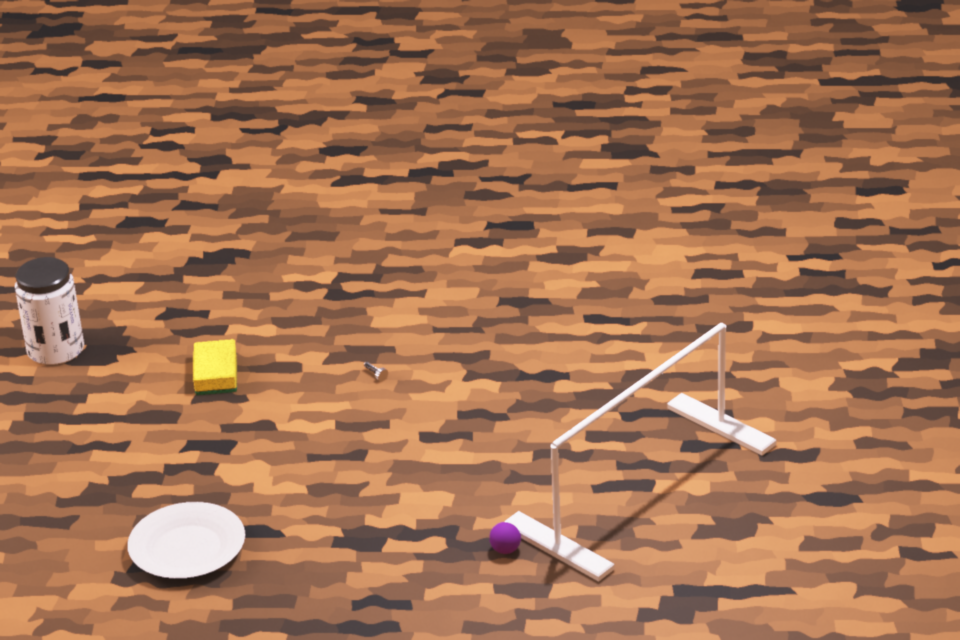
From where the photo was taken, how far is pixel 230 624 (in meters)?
3.063

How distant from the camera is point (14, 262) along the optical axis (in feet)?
12.290

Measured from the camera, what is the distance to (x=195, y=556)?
316.5 cm

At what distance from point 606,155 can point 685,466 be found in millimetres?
787

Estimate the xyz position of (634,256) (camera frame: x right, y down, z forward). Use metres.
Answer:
(0.226, -0.093, 3.684)

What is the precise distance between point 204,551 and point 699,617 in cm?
63.1

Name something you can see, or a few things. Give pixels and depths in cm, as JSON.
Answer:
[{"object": "jar", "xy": [49, 311], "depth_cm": 346.8}, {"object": "ball", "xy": [505, 537], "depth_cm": 312.3}]

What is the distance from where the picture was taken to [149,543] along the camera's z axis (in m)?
3.184

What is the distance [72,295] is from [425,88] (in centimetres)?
86.1

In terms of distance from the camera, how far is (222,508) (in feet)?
10.568

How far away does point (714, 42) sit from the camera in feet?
13.777

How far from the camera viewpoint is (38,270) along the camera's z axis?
3478mm

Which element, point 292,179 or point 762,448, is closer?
point 762,448

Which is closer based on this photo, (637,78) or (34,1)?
(637,78)

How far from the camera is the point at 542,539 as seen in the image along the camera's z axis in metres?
3.149

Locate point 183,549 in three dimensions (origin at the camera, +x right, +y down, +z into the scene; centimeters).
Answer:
(-37.4, 29.0, 317.7)

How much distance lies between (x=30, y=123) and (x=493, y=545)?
1.348 meters

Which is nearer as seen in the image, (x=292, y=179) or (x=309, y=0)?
(x=292, y=179)
